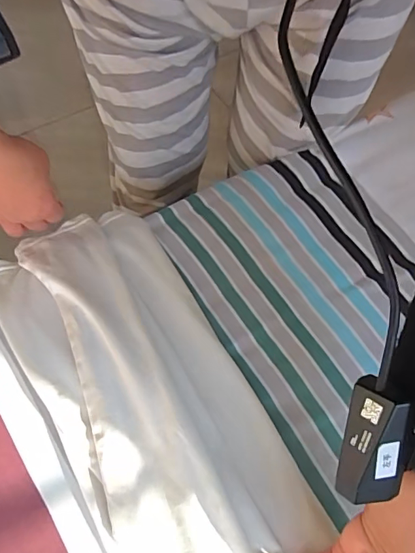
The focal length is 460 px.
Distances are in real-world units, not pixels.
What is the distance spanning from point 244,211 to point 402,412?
36.6cm

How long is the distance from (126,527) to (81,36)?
514mm

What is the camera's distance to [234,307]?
19.31 inches

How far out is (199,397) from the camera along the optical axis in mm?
420

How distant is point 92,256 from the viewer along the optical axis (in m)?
0.52

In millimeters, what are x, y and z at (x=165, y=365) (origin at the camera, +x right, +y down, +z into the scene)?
(-40, 86, 428)

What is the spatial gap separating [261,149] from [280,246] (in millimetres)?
142

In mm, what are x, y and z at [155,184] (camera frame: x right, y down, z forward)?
(-72, -121, 669)

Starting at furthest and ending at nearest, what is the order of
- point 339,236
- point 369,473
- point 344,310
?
point 339,236 > point 344,310 > point 369,473

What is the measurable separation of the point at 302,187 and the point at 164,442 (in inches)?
13.70

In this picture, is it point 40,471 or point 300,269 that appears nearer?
point 40,471

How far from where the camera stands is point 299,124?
1.801 ft

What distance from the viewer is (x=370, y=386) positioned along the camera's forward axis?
0.24 m

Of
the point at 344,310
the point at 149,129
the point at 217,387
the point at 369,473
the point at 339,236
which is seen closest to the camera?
the point at 369,473

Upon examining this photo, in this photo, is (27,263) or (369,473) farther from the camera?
(27,263)

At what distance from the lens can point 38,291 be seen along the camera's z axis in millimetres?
494

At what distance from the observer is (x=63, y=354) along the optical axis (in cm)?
44.9

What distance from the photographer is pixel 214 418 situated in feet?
1.34

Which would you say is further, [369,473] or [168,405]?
[168,405]

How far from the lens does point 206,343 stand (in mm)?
461

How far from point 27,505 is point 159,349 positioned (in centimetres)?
18.8

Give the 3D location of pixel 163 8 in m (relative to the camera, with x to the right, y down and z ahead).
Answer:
(-0.044, -0.259, 0.518)

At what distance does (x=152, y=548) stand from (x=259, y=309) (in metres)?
0.26
